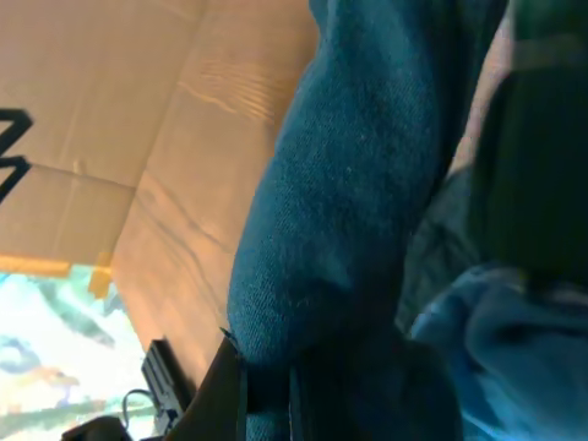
lens-to-surface at x=157, y=65 distance ... 32 inches.
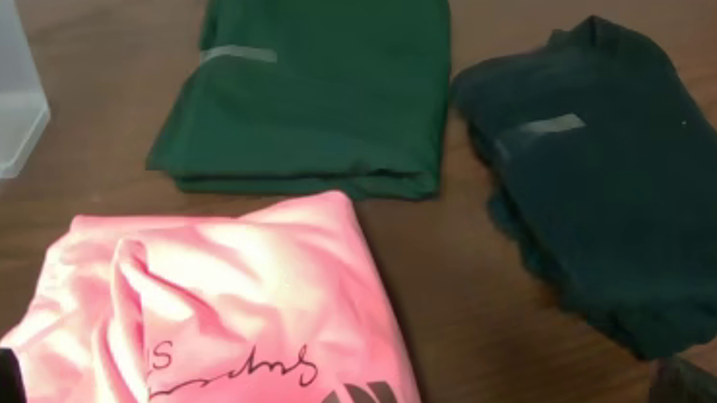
lens-to-surface at x=285, y=384 distance ... 8 inches.
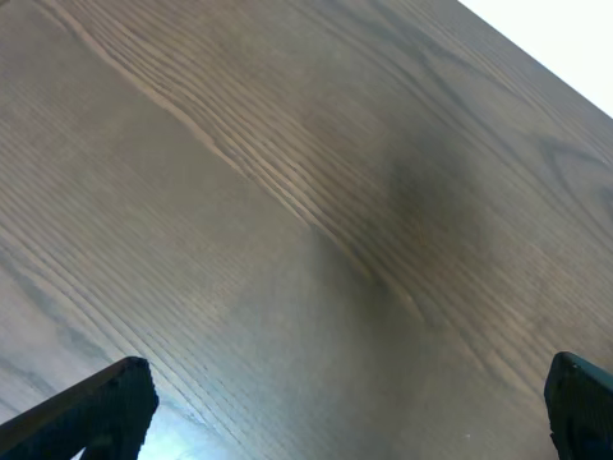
lens-to-surface at x=475, y=113 distance ... 18 inches.
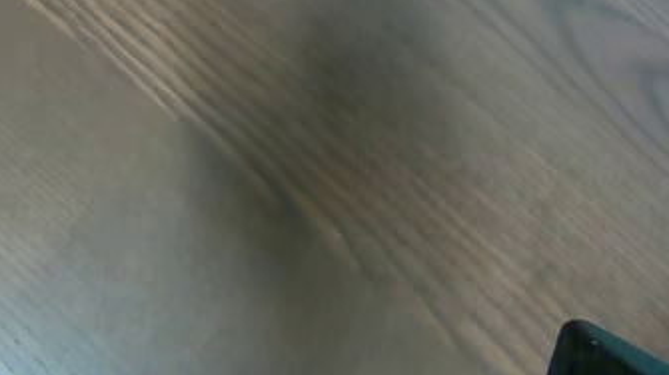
lens-to-surface at x=524, y=94 distance ... 18 inches.
